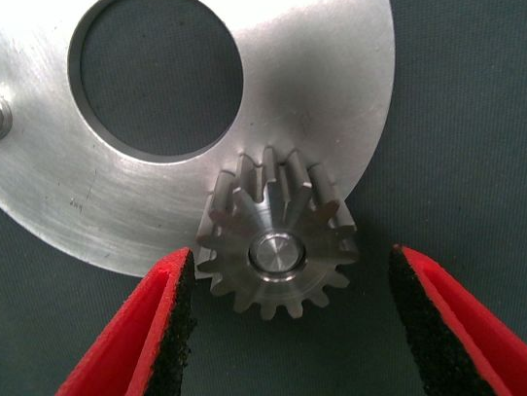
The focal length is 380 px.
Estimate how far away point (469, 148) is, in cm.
11.8
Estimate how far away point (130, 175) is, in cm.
11.5
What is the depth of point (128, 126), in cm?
11.4
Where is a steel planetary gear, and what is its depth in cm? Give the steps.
Pixel: (277, 230)
Edge pixels: (205, 212), (356, 258)
Apparent span = sqrt((356 - 205)^2 + (258 - 212)^2) = 158 px
Real span: about 3.9 cm
Depth = focal length * real span / apparent span = 380 * 3.9 / 158 = 9.4 cm
